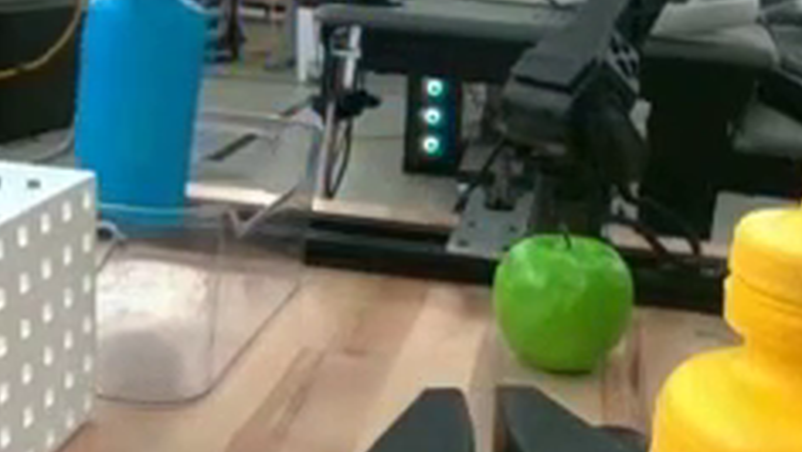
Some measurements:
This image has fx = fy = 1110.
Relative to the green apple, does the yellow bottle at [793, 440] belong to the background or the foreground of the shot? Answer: the foreground
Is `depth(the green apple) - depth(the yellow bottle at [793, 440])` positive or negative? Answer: positive
